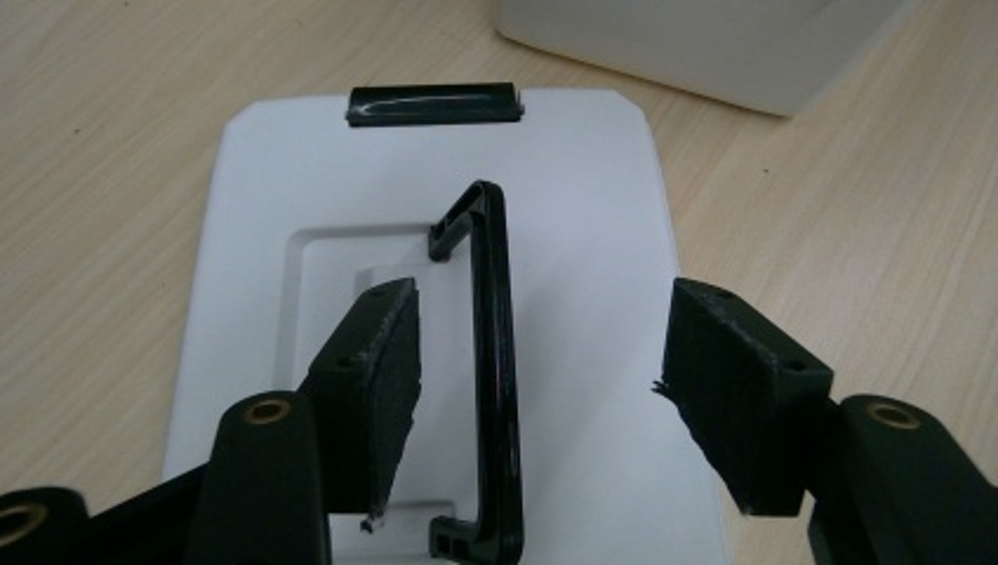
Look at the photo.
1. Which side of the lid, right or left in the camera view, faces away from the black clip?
Right.
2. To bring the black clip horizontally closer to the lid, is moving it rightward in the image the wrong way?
No.
